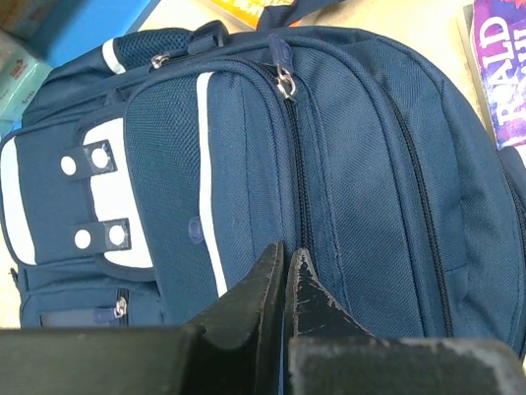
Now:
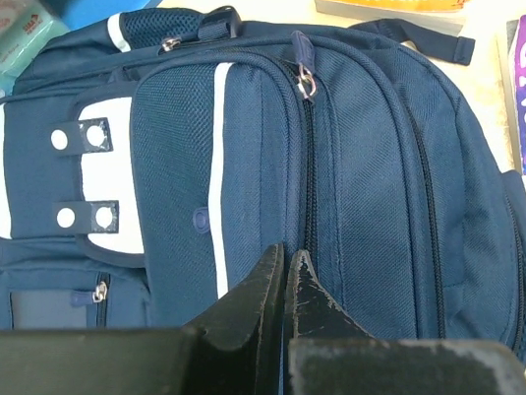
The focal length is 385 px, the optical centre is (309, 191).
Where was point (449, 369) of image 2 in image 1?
on the gripper
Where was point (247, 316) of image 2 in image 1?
on the gripper
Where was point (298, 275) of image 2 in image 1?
on the gripper
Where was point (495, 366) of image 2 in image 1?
on the gripper
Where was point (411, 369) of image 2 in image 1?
on the gripper
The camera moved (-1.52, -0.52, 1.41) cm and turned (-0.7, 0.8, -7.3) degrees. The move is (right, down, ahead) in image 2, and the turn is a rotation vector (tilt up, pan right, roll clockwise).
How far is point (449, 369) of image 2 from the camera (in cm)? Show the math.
In image 1: it moves with the camera, so can't triangulate
Depth by eye ≈ 3.2 cm
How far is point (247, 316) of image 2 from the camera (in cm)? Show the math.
In image 1: it moves with the camera, so can't triangulate
Depth by eye ≈ 8.0 cm
